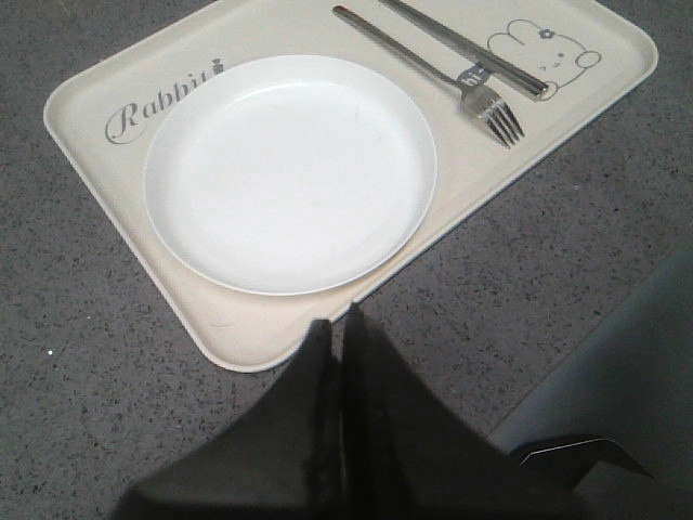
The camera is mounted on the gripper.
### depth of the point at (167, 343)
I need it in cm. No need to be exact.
30cm

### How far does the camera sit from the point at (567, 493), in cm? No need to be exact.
6cm

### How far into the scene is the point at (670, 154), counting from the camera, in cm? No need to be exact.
35cm

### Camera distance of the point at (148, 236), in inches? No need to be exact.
13in

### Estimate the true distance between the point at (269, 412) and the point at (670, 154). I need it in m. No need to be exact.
0.36m

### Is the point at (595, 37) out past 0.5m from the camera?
nope

